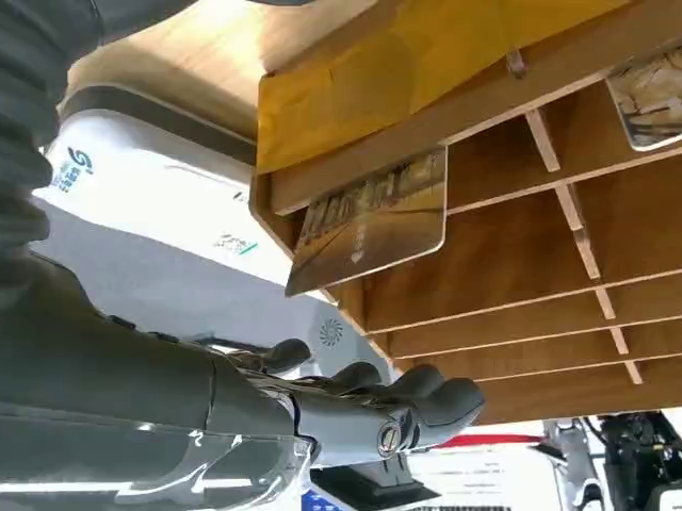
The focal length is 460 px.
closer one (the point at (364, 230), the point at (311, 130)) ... the point at (364, 230)
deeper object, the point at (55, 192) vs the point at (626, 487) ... the point at (626, 487)
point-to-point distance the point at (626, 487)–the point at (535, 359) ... 195.1 cm
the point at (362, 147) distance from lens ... 15.9 cm
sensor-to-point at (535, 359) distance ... 21.6 cm
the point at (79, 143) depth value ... 20.0 cm
